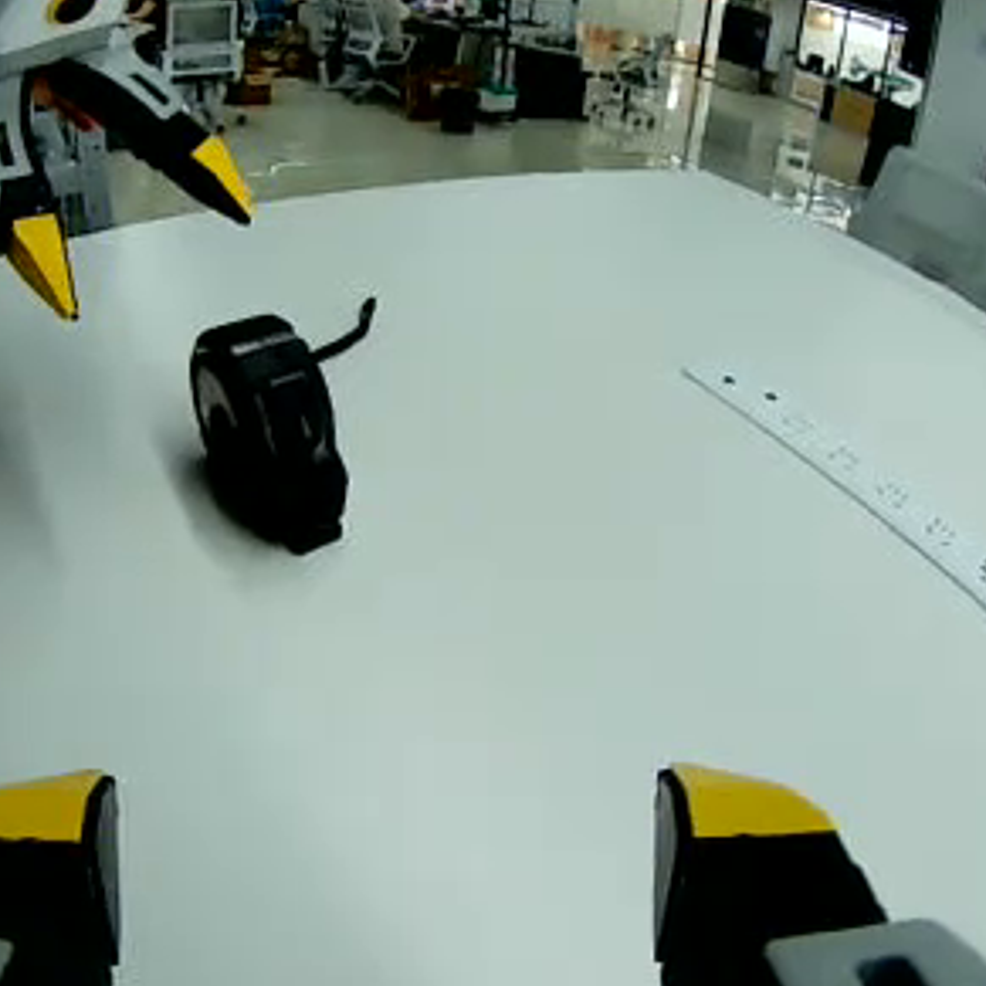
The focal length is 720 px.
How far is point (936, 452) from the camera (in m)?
0.41
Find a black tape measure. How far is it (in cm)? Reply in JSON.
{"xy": [262, 408], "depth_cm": 29.0}
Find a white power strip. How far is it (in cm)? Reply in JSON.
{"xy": [977, 570], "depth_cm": 31.7}
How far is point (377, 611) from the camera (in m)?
0.29
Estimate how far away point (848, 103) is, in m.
4.51
